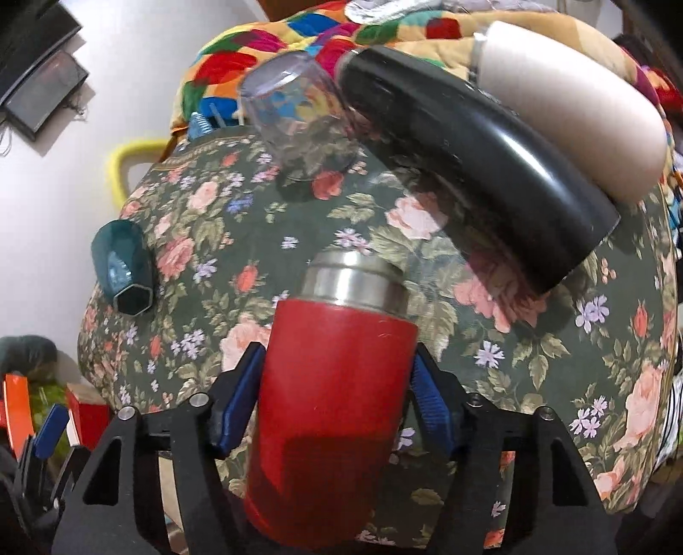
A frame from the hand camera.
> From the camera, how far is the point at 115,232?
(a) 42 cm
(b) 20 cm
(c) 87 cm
b
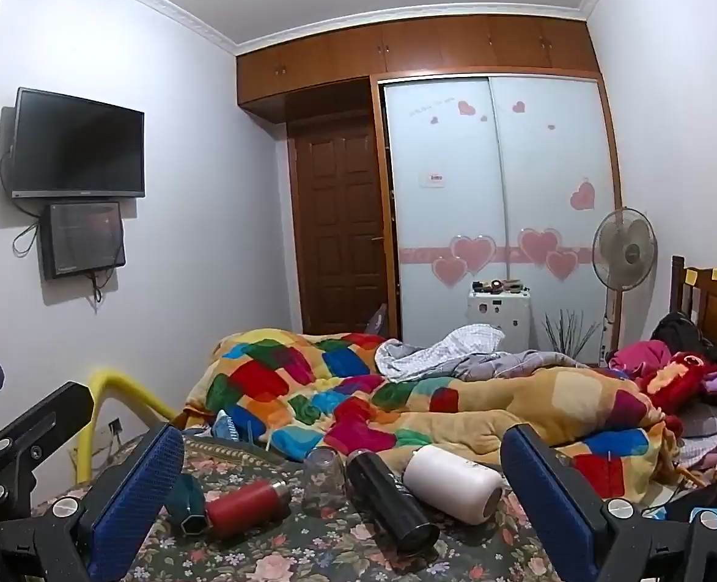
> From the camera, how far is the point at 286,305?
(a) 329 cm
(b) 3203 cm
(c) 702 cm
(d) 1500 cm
a
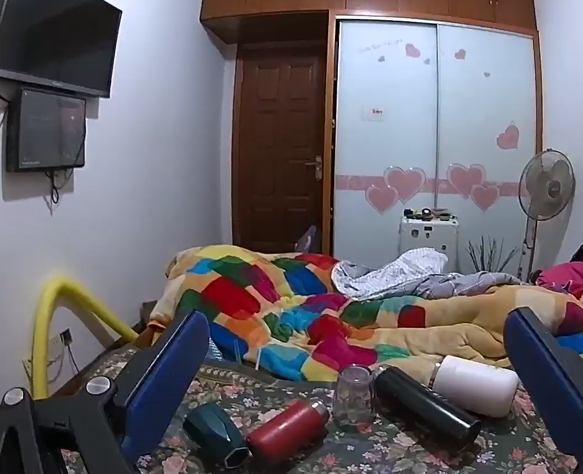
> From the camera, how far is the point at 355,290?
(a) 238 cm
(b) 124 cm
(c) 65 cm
b
